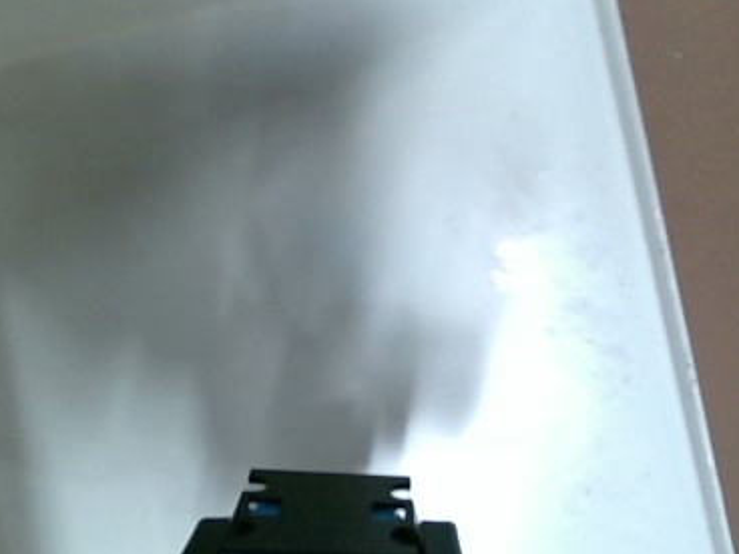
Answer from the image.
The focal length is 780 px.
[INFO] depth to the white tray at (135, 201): 25.2 cm
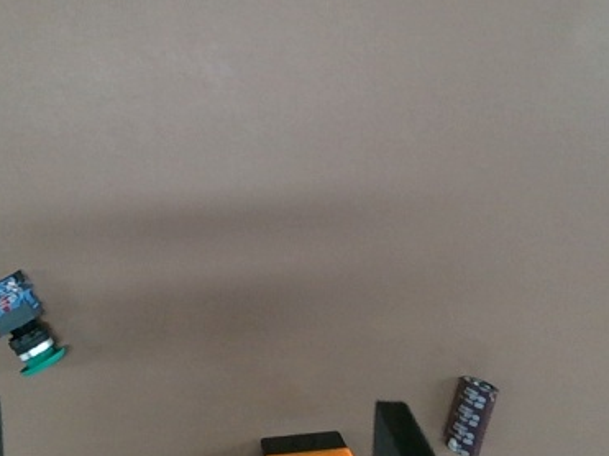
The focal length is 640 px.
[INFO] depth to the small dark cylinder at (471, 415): 57.7 cm
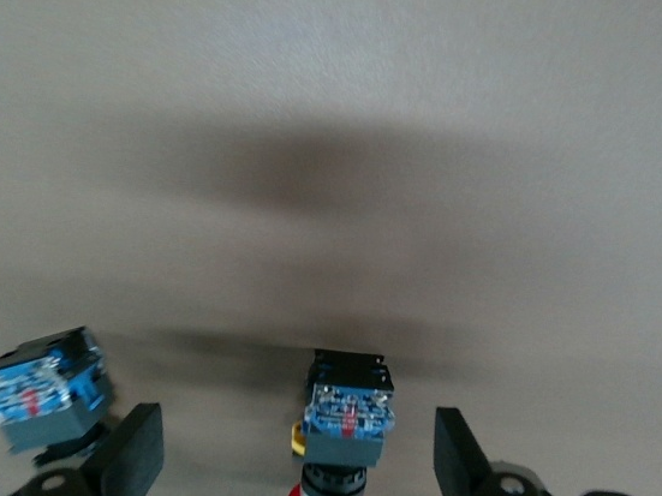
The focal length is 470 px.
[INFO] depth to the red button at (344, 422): 18.6 cm
